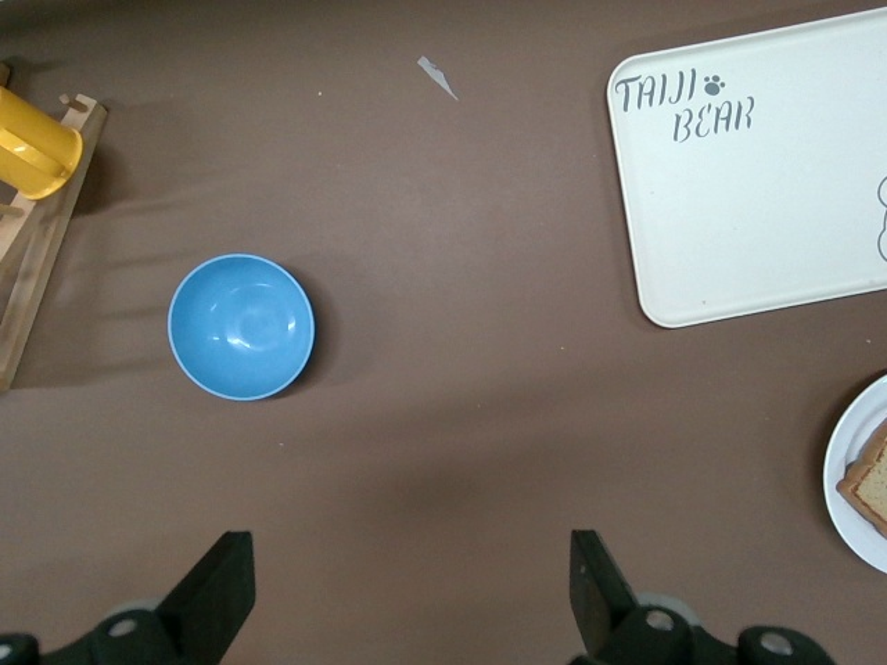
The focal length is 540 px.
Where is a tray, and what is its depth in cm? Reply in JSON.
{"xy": [750, 137], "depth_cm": 51.9}
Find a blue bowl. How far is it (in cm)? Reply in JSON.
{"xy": [241, 319], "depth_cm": 52.3}
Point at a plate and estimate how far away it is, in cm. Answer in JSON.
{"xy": [866, 412], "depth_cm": 52.0}
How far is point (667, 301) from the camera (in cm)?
53.1
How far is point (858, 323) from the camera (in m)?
0.533
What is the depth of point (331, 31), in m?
0.516
